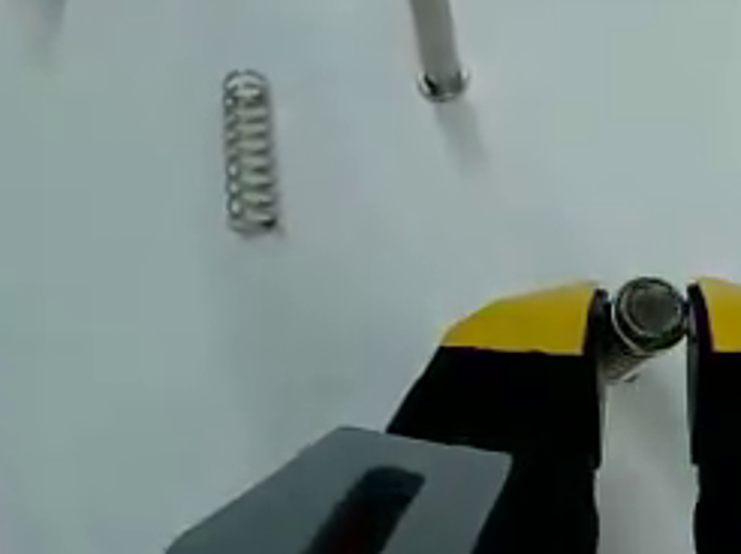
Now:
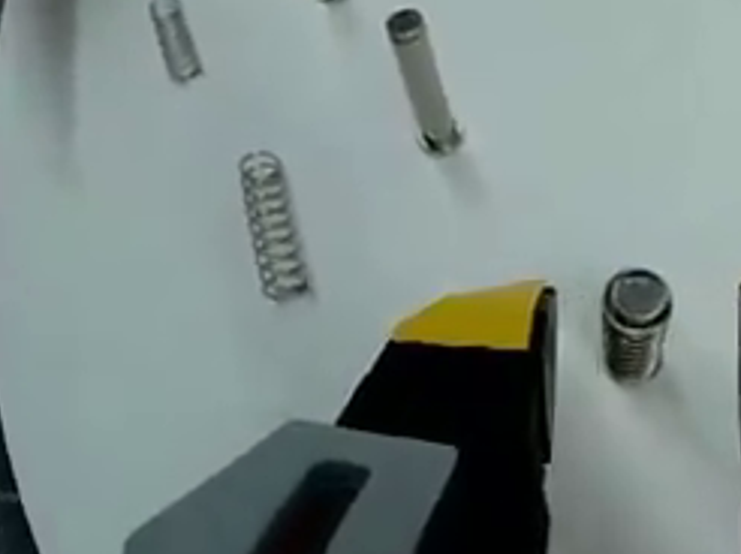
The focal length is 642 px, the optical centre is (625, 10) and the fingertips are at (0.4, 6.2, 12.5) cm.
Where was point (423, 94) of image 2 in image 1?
[431, 33]
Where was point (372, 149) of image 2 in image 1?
[367, 83]
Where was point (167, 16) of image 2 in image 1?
out of view
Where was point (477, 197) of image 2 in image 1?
[474, 150]
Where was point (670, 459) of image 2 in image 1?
[646, 463]
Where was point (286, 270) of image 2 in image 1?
[256, 202]
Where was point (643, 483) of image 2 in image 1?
[626, 484]
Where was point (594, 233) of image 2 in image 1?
[594, 209]
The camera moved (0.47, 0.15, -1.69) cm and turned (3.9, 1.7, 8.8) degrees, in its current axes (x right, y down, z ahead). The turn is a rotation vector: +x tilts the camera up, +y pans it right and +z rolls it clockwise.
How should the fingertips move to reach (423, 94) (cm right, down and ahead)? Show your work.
Same point in image 1: (431, 33)
Lens distortion: too large to triangulate
Estimated depth ≈ 19.4 cm
Right of the camera ≈ -6.4 cm
Down from the camera ≈ 2.7 cm
Offset = (right, down, depth) − fingertips = (-6.4, 2.7, 19.4) − (0.4, 6.2, 12.5) = (-6.8, -3.5, 6.9) cm
Would closing now pinch that exact spot? no
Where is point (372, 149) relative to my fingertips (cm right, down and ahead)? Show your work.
Same point in image 1: (367, 83)
Lens distortion: too large to triangulate
Estimated depth ≈ 21.1 cm
Right of the camera ≈ -9.0 cm
Down from the camera ≈ 4.9 cm
Offset = (right, down, depth) − fingertips = (-9.0, 4.9, 21.1) − (0.4, 6.2, 12.5) = (-9.4, -1.3, 8.6) cm
Would closing now pinch that exact spot? no
